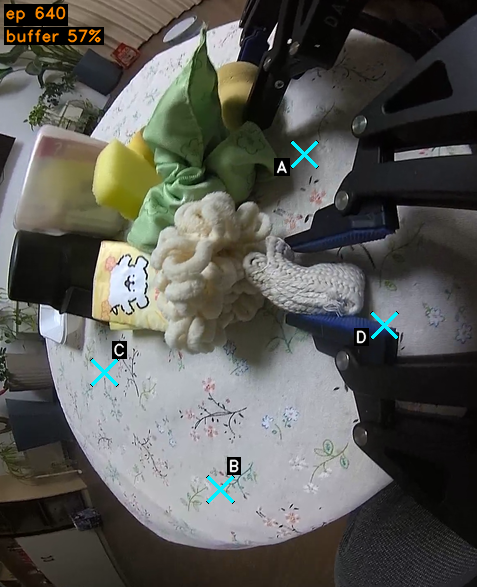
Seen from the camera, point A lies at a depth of 13 centimetres.
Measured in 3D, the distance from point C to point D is 28 centimetres.
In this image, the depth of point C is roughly 25 centimetres.
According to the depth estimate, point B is 15 centimetres from the camera.
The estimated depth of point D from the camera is 7 centimetres.
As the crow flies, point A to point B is 24 centimetres.
